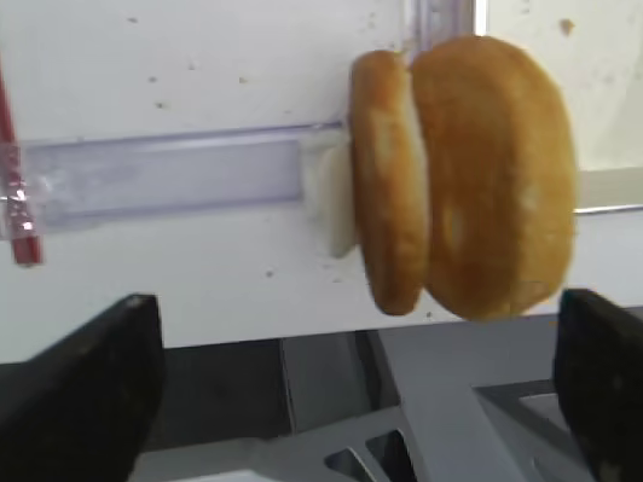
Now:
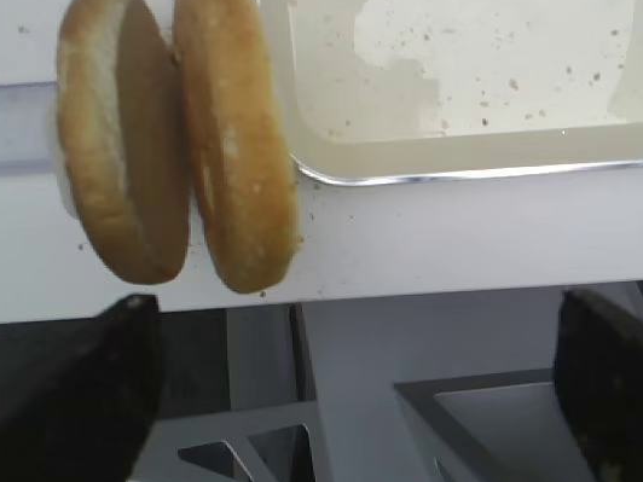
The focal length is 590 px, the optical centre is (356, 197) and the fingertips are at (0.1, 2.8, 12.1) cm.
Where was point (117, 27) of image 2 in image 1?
[412, 95]
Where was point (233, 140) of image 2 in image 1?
[534, 196]
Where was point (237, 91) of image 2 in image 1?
[543, 155]
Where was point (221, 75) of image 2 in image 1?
[529, 141]
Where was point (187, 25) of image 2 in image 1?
[458, 90]
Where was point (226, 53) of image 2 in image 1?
[534, 122]
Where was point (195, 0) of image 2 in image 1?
[491, 73]
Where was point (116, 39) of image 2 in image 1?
[414, 106]
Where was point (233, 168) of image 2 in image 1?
[529, 220]
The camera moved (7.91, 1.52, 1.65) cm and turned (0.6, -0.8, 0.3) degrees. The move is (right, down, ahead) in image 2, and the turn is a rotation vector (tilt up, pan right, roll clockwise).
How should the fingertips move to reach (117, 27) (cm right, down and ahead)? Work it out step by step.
Match in image 1: (412, 95)
Lens distortion: small
Without the rotation = (412, 95) rotated by (-0.6, 0.8, -0.3) degrees = (420, 101)
Shift in x = 420 - 117 = 303 px
Pixels from centre = 420 - 356 = 64 px
Depth = (focal length · move right - pixels from centre · move ahead) / shift = (590 · 7.91 - 64 · 1.65) / 303 = (4666.9 - 105.6) / 303 = 4561.3 / 303 = 15.1 cm
Right of the camera = (x - centre x) · depth / focal length = (117 - 356) · 15.1 / 590 = -6.1 cm
Down from the camera = (y - centre y) · depth / focal length = (27 - 197) · 15.1 / 590 = -4.4 cm
From the fingertips = (right, down, depth) - fingertips = (-6.1, -4.4, 15.1) - (0.1, 2.8, 12.1) = (-6.2, -7.2, 3.0) cm
Would closing now pinch that exact spot? no
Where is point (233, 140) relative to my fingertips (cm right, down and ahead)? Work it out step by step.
Match in image 1: (534, 196)
Lens distortion: small
Without the rotation = (534, 196) rotated by (-0.6, 0.8, -0.3) degrees = (543, 201)
Shift in x = 543 - 233 = 310 px
Pixels from centre = 543 - 356 = 187 px
Depth = (focal length · move right - pixels from centre · move ahead) / shift = (590 · 7.91 - 187 · 1.65) / 310 = (4666.9 - 308.55) / 310 = 4358.35 / 310 = 14.1 cm
Right of the camera = (x - centre x) · depth / focal length = (233 - 356) · 14.1 / 590 = -2.9 cm
Down from the camera = (y - centre y) · depth / focal length = (140 - 197) · 14.1 / 590 = -1.4 cm
From the fingertips = (right, down, depth) - fingertips = (-2.9, -1.4, 14.1) - (0.1, 2.8, 12.1) = (-3.0, -4.2, 2.0) cm
Would closing now pinch that exact spot? no
